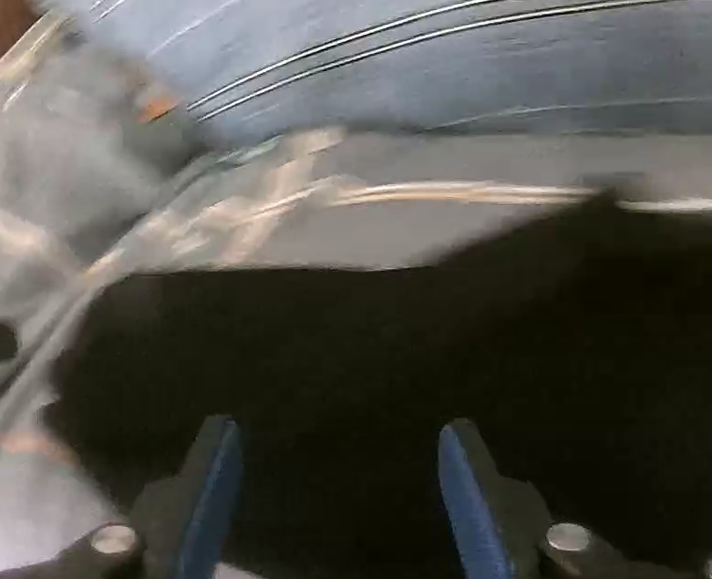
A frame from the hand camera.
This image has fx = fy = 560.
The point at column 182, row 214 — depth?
about 42.9 cm
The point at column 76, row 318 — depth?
about 36.1 cm
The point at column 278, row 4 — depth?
about 40.5 cm
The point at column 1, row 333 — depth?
about 18.8 cm
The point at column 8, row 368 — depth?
about 34.4 cm
